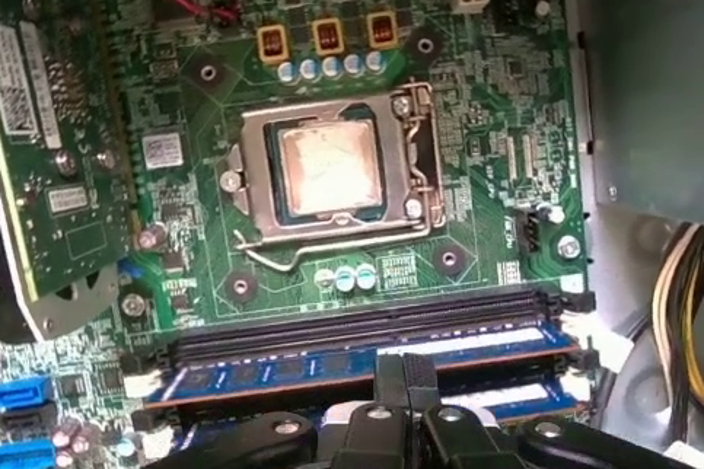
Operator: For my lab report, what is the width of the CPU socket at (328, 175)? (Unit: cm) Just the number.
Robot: 5
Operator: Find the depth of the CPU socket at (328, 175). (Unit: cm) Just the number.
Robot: 20
